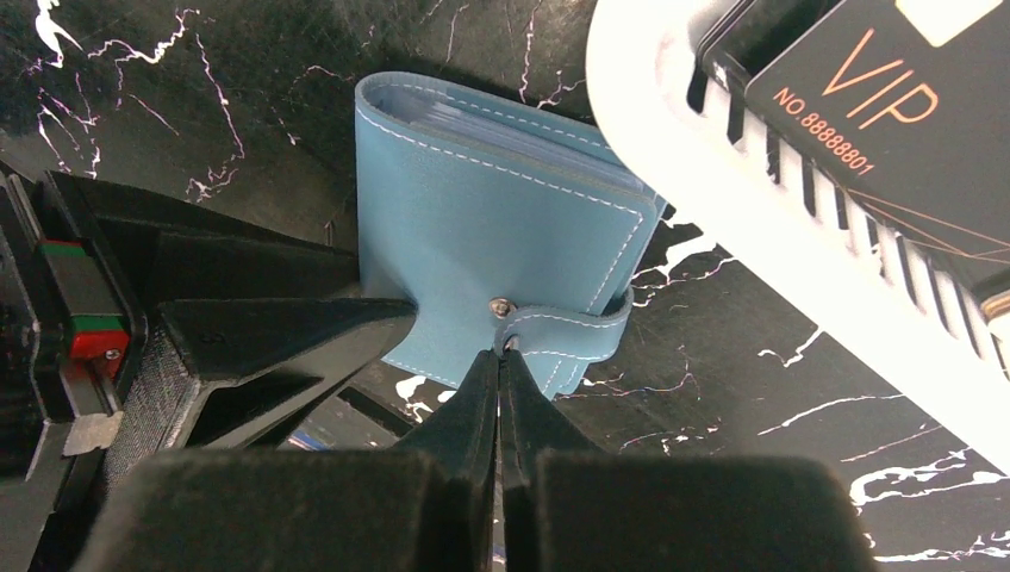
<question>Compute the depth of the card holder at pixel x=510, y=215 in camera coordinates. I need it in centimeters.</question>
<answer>about 12.5 centimeters</answer>
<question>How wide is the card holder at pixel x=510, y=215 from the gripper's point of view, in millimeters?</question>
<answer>about 75 millimeters</answer>
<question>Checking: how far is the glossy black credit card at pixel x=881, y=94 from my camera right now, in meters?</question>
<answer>about 0.082 meters</answer>
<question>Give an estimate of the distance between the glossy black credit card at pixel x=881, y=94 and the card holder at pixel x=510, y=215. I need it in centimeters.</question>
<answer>about 7.4 centimeters</answer>
